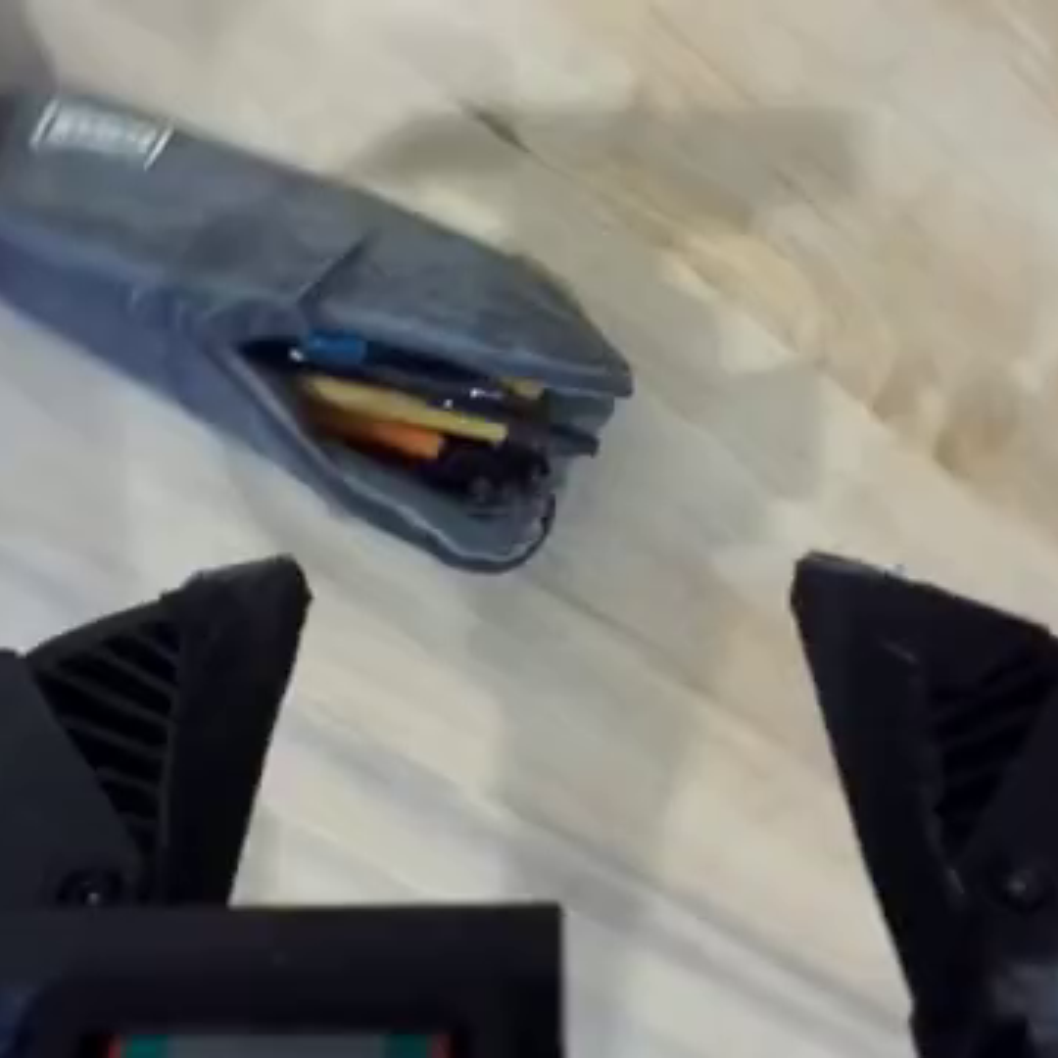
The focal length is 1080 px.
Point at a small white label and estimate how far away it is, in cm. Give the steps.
Location: (77, 127)
Edge pixels: (39, 123), (167, 144)
Size in the image = √((167 - 39)² + (144 - 123)²) = 130 px
Physical size ≈ 4.0 cm
Distance = focal length × physical size / size in the image = 1080 × 4.0 / 130 = 33.2 cm
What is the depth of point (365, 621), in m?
0.439
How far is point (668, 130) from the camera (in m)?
0.396
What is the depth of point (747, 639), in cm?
46.0
